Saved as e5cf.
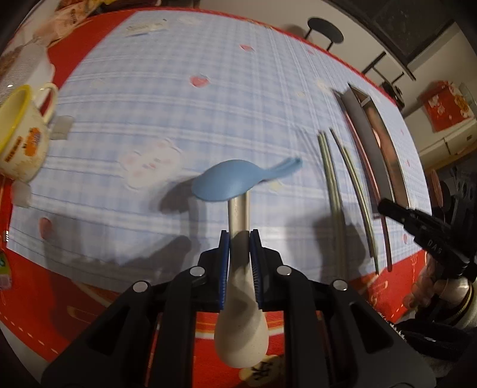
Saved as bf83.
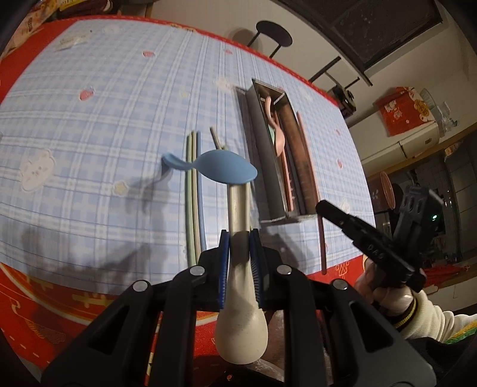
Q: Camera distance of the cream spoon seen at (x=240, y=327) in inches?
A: 3.7 in, roughly.
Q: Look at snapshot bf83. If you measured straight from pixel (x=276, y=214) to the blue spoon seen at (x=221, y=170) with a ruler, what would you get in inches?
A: Around 6.3 in.
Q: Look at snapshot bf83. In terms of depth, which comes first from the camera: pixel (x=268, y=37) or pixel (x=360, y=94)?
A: The nearer one is pixel (x=268, y=37).
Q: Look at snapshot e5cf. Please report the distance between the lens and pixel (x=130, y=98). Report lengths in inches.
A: Roughly 7.3 in.
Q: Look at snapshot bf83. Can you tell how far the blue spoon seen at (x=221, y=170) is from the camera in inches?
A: Approximately 5.4 in.
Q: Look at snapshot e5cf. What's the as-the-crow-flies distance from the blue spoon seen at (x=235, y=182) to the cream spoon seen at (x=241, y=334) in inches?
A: That's roughly 4.2 in.
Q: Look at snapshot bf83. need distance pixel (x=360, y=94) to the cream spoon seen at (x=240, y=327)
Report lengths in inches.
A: approx 83.7 in
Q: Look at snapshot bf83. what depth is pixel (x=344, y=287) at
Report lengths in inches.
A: Somewhere near 2.4 in.
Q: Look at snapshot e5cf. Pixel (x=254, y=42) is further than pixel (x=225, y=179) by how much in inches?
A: About 6.9 in further away.
